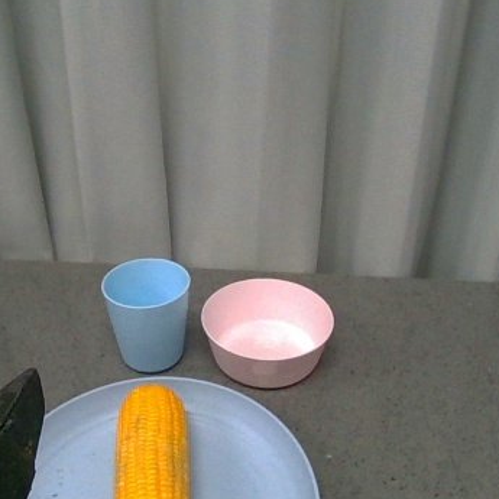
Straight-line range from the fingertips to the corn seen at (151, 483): 30 centimetres.
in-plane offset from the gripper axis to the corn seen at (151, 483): Left: 5 centimetres / down: 24 centimetres.
